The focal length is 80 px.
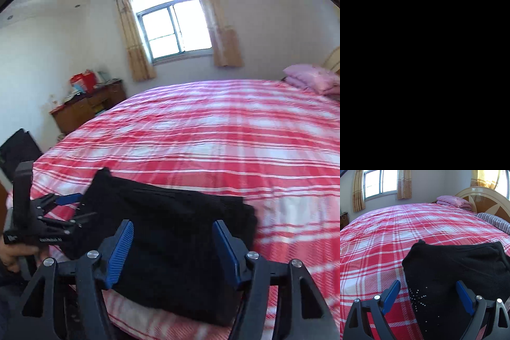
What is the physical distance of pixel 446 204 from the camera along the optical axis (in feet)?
3.698

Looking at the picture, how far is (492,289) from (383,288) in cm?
19.8

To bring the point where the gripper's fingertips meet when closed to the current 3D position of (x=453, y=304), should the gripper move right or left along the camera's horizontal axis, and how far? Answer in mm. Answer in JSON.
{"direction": "right", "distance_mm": 34}

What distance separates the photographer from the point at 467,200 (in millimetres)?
1113

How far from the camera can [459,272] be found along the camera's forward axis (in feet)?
0.374

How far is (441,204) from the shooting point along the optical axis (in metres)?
1.191

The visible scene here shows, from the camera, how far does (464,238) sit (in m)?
0.253

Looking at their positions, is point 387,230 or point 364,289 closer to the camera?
point 364,289

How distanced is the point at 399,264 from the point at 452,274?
109 mm

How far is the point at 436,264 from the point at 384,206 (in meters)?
2.317

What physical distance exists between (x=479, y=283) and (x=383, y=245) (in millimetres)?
253

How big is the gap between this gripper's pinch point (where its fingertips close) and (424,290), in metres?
0.030

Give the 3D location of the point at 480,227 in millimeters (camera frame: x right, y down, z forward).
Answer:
(363, -192, 419)

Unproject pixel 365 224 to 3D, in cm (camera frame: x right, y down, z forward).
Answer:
(-39.0, -20.5, 39.4)

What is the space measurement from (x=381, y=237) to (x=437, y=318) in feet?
0.918

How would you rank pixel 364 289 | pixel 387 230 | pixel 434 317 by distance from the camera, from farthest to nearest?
pixel 387 230 → pixel 364 289 → pixel 434 317

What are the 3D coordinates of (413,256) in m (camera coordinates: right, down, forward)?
(-0.018, 0.002, 0.129)

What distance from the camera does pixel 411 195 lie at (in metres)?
1.696

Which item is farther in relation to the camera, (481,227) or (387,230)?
(481,227)

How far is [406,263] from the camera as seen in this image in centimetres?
13.1

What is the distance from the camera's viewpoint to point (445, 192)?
1.735 m

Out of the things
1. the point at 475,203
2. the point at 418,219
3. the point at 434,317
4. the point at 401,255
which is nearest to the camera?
the point at 434,317

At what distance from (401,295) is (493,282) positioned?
17.0 cm

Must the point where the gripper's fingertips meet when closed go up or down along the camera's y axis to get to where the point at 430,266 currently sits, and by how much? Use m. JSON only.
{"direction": "up", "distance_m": 0.024}

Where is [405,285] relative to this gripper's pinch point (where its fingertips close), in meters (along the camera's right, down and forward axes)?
(-0.040, 0.013, 0.005)

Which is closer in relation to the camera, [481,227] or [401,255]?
[401,255]

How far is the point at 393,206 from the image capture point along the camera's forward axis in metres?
1.015
